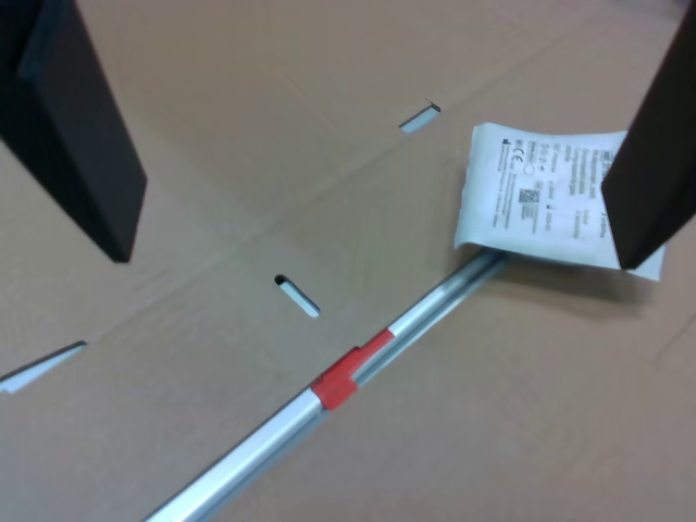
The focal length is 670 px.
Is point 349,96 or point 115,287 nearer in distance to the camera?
point 115,287

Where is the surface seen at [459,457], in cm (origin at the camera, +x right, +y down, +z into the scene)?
(3.9, 7.2, 24.5)

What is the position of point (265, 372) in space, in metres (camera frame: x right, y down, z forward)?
(-0.033, 0.045, 0.265)

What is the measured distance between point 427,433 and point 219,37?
271mm

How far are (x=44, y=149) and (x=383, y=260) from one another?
217 millimetres

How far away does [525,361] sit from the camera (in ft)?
0.884

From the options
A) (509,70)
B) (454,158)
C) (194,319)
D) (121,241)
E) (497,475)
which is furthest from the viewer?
(509,70)

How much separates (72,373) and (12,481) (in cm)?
4.4

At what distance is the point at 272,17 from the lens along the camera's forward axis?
41.6 centimetres

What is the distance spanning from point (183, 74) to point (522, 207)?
0.208 meters

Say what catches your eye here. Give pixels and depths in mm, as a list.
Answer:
- metal rail (359,364): 268 mm

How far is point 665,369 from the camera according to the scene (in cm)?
26.8

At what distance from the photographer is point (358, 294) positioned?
0.288 metres

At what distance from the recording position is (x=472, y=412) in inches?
10.06

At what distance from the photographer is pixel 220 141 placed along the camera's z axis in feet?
1.136

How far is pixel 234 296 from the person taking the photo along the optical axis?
0.942 ft

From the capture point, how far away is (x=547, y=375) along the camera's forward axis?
0.872 feet
